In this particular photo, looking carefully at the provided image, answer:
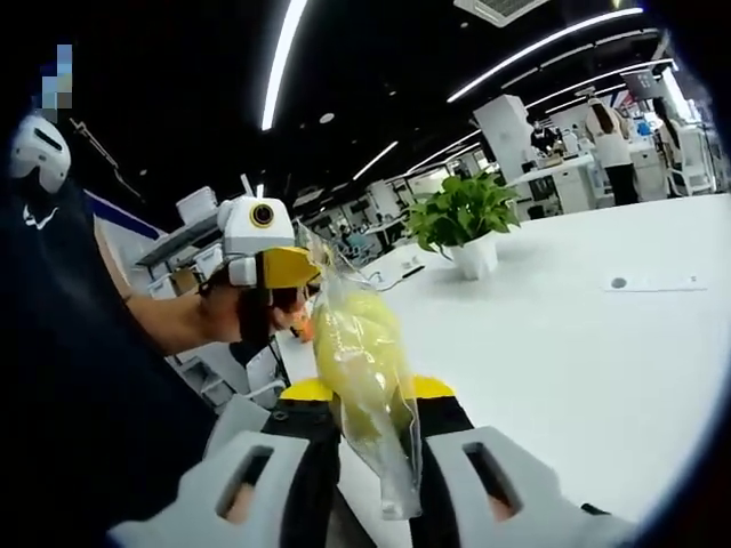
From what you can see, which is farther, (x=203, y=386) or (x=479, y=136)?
(x=479, y=136)

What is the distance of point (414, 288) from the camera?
90.3cm

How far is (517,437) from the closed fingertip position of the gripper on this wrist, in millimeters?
247

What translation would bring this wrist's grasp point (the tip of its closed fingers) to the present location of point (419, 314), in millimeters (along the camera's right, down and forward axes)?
(140, 75, 551)

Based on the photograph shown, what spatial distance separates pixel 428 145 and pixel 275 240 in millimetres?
6130

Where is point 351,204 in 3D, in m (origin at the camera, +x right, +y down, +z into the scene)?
(-0.412, -1.643, 5.948)

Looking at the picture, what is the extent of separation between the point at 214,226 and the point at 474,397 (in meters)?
2.605

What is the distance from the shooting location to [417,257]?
1.336m

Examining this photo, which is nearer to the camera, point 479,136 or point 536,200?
point 536,200

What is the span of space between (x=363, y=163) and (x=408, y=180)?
1.188 meters

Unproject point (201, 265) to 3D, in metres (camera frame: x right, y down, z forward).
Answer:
(-1.454, -0.037, 1.750)

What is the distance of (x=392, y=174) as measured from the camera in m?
5.764

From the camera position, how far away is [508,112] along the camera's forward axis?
12.462ft

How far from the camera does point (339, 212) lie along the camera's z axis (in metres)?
5.900

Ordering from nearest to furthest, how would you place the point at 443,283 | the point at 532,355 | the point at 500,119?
the point at 532,355 → the point at 443,283 → the point at 500,119

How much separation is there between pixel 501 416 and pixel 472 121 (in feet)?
21.141

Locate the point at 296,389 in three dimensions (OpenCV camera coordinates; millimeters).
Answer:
(-30, 50, 88)

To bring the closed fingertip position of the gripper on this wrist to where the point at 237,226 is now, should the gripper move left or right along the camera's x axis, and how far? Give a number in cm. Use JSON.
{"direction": "left", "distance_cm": 13.9}

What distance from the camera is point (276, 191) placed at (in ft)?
15.601

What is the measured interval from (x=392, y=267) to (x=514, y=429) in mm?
1168

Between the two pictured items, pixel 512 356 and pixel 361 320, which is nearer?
pixel 361 320

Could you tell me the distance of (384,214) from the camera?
6.023 m

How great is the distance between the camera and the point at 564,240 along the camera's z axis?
586 mm

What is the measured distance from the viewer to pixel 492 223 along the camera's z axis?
0.609 meters

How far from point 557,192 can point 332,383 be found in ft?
10.893

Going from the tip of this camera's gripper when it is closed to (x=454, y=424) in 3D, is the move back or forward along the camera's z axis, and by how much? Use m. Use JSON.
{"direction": "back", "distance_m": 0.062}

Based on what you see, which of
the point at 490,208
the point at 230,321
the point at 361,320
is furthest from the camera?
the point at 490,208
